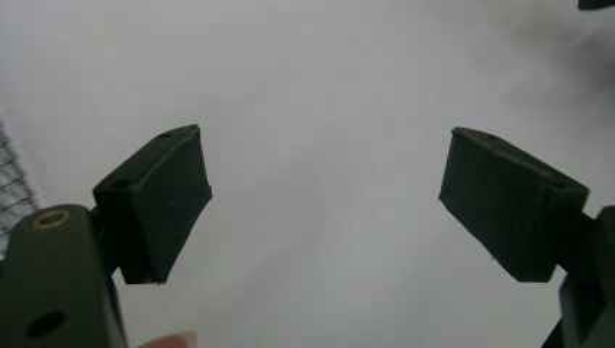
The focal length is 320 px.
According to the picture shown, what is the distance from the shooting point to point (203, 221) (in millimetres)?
182

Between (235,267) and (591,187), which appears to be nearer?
(235,267)

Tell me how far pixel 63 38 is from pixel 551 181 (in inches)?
11.40

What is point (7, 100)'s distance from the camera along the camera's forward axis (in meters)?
0.191

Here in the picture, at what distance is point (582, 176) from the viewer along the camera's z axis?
25.6 centimetres

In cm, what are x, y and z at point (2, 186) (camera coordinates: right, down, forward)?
(-16.5, 0.6, 16.9)

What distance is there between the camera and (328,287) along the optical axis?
0.177 m

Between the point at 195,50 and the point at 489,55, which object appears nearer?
the point at 195,50

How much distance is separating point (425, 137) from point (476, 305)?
12.0 centimetres

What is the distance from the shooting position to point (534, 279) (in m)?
0.076

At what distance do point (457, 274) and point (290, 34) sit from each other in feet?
0.726

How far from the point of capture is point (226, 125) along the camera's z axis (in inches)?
8.40

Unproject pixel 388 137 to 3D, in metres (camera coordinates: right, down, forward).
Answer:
(0.060, -0.028, 0.234)

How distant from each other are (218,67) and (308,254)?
0.498 feet

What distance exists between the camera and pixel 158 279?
76 millimetres

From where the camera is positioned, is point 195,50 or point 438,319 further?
point 195,50

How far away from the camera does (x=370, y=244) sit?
0.637 feet

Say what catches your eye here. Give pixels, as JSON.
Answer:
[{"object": "basket mesh", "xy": [10, 190]}]
